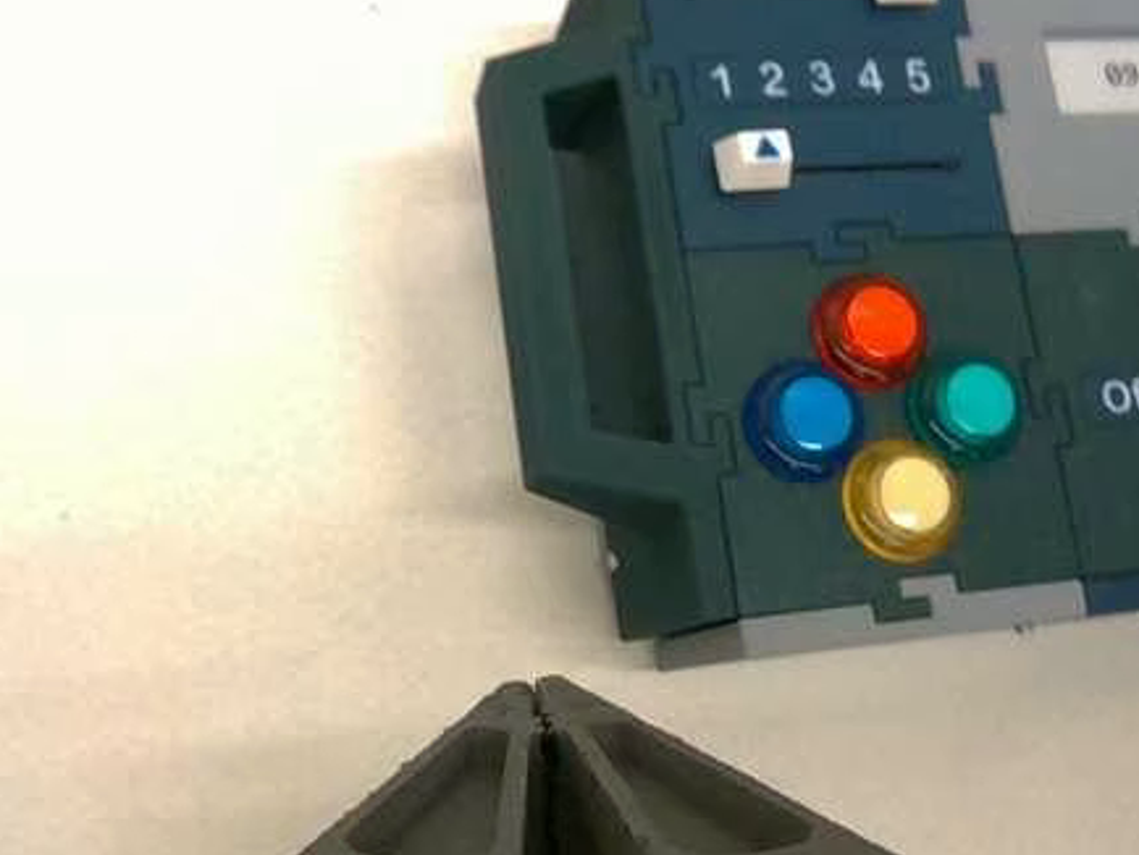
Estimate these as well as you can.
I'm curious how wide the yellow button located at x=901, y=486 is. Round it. roughly 3 centimeters
